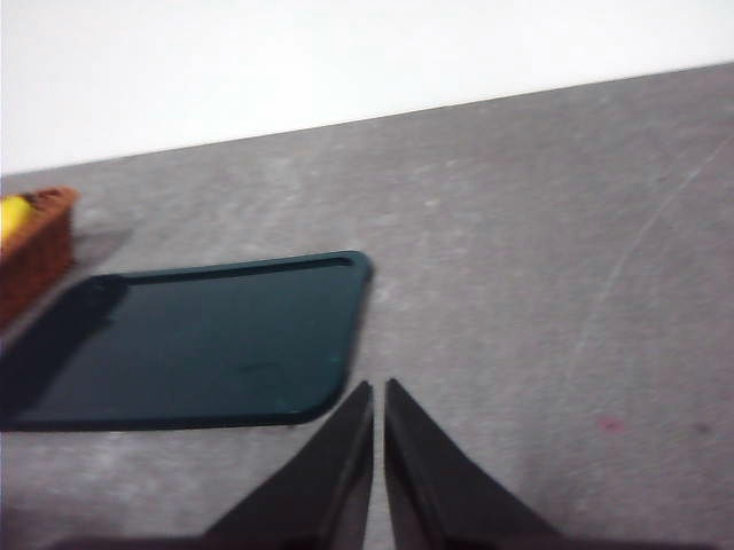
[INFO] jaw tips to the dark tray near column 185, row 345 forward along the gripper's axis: 20.7 cm
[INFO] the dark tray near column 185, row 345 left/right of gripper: left
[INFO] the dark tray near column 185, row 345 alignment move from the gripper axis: left 13.0 cm and down 10.1 cm
